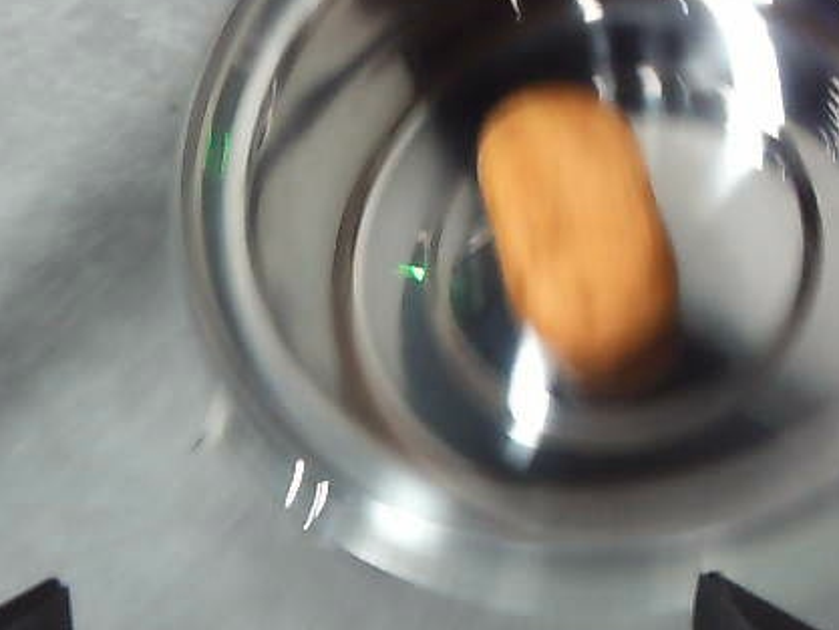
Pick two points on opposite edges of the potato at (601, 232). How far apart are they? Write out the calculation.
Physical size ≈ 4.9 cm
Endpoints: (499, 262), (661, 216)
Apparent size = √((661 - 499)² + (262 - 216)²) = 168 px
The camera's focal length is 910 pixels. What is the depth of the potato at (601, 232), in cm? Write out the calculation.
Distance = focal length × physical size / apparent size = 910 × 4.9 / 168 = 26.5 cm
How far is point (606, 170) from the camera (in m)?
0.271
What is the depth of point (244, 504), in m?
0.390
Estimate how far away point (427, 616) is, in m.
0.350
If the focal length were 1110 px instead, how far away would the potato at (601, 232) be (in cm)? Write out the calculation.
Distance = focal length × physical size / apparent size = 1110 × 4.9 / 168 = 32.4 cm
